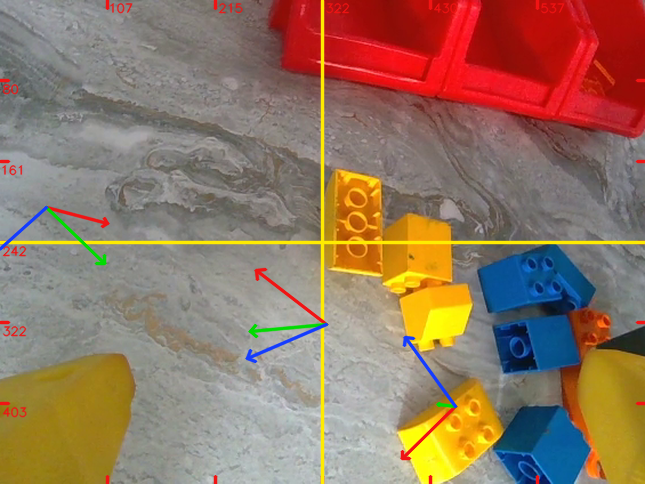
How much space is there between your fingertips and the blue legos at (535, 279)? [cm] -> 23.4 centimeters
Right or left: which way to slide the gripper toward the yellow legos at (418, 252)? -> Right
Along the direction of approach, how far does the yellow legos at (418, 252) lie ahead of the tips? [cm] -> 16.2 centimeters
